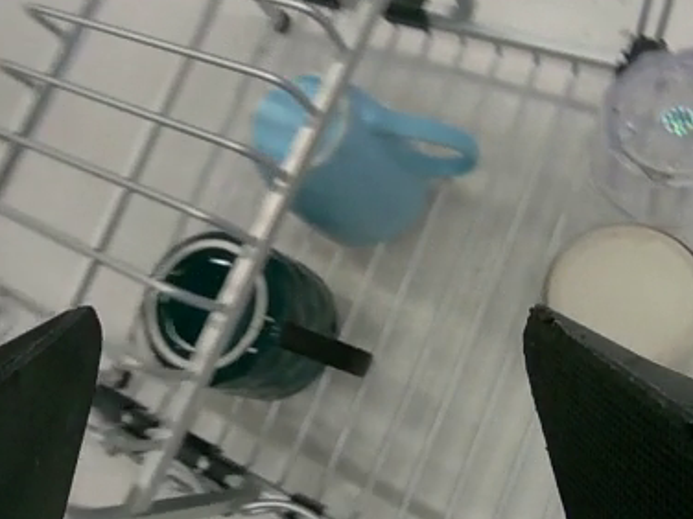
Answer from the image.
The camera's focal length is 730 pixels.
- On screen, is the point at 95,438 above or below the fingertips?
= below
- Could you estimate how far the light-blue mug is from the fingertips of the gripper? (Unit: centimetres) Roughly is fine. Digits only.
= 24
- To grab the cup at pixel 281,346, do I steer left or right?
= left
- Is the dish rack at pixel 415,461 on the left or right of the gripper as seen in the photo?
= right
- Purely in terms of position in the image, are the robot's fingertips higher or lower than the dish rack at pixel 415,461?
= higher
